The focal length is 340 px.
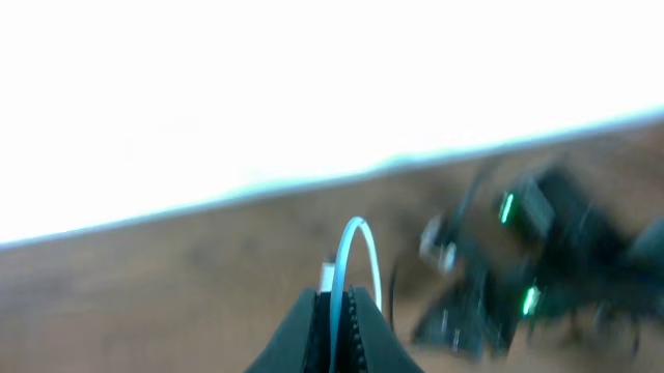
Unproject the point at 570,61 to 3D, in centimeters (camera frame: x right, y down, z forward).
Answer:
(39.4, -21.0, 55.8)

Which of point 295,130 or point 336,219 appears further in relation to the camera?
point 336,219

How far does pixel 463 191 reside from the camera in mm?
634

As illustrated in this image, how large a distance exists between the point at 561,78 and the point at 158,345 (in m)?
0.769

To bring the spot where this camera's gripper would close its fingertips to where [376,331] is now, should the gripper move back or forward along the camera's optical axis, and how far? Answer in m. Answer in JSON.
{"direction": "back", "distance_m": 0.028}

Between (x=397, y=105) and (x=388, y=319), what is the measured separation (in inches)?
12.81

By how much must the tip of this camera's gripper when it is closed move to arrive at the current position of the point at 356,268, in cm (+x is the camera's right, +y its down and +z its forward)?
(3.6, 9.6, 43.8)

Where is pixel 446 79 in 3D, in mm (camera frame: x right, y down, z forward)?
(172, -165, 514)

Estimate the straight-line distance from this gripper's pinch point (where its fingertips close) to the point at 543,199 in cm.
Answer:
26.1

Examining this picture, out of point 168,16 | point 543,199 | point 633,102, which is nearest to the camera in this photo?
point 543,199

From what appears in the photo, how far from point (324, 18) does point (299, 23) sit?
1.15 inches

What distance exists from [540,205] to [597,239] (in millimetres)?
48

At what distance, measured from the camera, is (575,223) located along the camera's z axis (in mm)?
272

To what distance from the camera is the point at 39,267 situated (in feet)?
1.664

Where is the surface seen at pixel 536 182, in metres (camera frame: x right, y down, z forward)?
(0.176, -0.004, 0.291)

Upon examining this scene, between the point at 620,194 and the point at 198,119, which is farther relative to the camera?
the point at 620,194

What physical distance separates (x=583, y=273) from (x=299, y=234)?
392mm

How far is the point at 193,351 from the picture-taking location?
0.452 metres

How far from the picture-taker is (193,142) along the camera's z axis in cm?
47.8

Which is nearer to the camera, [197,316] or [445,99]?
[197,316]

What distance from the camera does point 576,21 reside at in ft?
1.612

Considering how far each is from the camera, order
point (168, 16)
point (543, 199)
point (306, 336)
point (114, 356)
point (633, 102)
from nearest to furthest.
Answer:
1. point (306, 336)
2. point (543, 199)
3. point (168, 16)
4. point (114, 356)
5. point (633, 102)

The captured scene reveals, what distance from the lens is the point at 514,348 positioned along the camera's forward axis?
476 millimetres

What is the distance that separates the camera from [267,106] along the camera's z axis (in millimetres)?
463

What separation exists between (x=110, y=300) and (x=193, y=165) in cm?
23.0

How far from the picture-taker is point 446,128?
2.006ft

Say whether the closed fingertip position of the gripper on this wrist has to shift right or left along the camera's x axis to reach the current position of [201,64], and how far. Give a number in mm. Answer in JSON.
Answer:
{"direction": "left", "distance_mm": 153}
